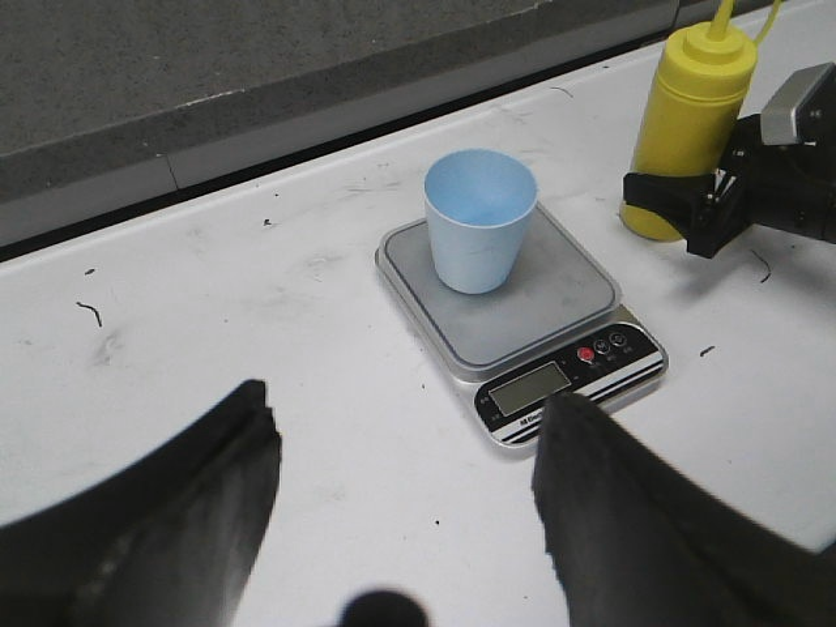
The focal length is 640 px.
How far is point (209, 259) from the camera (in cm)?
53.4
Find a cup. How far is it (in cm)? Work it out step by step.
Pixel: (480, 192)
Endpoints: (480, 149), (480, 293)
Apparent size = 293 - 149 = 144 px
Physical size ≈ 10.0 cm
Distance from the camera = focal length · physical size / apparent size = 640 · 10.0 / 144 = 44.4 cm
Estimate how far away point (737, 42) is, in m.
0.418
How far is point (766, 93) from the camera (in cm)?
68.5
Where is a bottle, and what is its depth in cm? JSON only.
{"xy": [709, 58], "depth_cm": 41.8}
